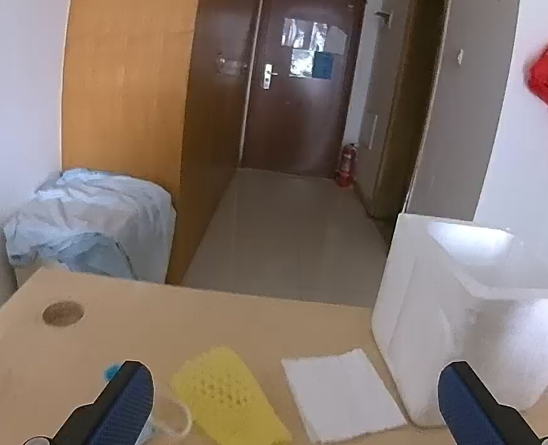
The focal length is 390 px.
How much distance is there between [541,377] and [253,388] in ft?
1.005

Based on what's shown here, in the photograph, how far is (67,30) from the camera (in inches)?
53.83

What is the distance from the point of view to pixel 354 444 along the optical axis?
0.310 m

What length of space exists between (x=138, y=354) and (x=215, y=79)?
1.890 meters

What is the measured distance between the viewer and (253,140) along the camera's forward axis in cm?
399.1

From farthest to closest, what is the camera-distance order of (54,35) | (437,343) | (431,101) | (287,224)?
(287,224)
(431,101)
(54,35)
(437,343)

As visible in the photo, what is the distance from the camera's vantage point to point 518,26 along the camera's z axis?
1.212m

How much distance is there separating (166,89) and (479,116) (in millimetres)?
1345

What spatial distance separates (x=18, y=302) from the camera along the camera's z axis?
43.8 cm

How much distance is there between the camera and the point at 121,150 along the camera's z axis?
61.71 inches

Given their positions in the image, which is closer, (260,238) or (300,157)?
(260,238)

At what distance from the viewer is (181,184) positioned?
1647mm

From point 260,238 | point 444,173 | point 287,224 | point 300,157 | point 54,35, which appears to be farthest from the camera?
point 300,157

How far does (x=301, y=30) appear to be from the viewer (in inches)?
141.08

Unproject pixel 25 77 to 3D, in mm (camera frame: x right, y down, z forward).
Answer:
(-929, -558, 1174)

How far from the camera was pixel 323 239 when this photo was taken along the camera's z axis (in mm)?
2624

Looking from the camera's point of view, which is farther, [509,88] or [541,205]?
[541,205]

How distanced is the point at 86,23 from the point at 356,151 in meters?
2.990

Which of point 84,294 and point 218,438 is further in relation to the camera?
point 84,294

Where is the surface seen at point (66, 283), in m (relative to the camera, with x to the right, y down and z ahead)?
(-0.299, 0.081, 0.501)

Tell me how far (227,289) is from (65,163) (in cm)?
99.4

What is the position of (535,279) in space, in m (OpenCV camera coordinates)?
(0.297, 0.059, 0.370)

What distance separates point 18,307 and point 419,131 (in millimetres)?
2800
